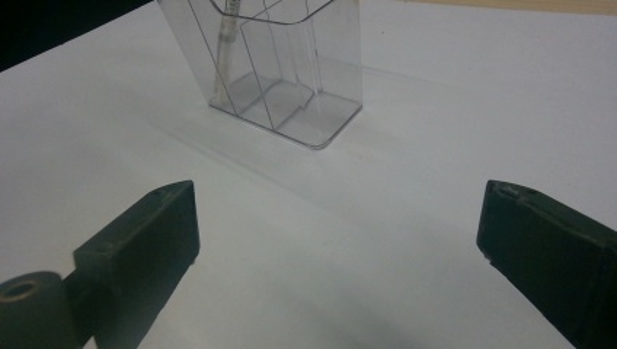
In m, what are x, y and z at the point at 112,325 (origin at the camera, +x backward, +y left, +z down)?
(-0.061, 0.038, 0.029)

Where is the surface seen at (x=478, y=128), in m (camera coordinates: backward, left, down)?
(-0.205, -0.111, -0.029)

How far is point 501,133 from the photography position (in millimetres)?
200

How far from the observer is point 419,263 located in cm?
15.2

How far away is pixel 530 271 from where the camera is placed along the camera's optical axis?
7.0cm

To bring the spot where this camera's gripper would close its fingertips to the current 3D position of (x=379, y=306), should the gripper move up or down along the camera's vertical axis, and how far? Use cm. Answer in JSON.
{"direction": "down", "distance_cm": 5.3}

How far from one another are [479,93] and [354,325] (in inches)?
7.29

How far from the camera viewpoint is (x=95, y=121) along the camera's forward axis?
0.293m

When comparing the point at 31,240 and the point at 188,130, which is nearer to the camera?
the point at 31,240

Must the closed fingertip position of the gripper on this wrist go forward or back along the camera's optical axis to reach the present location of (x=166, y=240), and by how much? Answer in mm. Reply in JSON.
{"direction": "back", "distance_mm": 35}

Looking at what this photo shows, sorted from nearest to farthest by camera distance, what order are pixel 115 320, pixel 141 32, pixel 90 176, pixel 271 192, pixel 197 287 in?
1. pixel 115 320
2. pixel 197 287
3. pixel 271 192
4. pixel 90 176
5. pixel 141 32

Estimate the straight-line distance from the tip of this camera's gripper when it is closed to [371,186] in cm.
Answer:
8.1

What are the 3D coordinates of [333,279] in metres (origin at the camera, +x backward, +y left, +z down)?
(-0.154, -0.013, 0.052)

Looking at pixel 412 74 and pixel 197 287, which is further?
pixel 412 74

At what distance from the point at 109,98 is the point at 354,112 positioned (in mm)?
251

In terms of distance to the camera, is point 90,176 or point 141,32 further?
point 141,32

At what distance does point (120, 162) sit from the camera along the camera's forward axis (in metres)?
0.245

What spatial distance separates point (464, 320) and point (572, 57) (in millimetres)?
228

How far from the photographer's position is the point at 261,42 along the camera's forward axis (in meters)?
0.172

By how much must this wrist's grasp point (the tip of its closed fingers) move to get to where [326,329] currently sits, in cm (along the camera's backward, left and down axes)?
(-2.7, 0.0, 6.2)

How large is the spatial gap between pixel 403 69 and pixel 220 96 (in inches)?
6.01

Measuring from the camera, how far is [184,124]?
26.5 cm

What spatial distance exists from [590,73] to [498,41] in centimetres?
7.3

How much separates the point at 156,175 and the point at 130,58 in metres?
0.228

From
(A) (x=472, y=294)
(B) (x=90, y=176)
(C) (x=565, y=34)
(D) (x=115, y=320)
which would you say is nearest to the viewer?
(D) (x=115, y=320)

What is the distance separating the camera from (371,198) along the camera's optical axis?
0.182 meters

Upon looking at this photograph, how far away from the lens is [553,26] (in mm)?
269
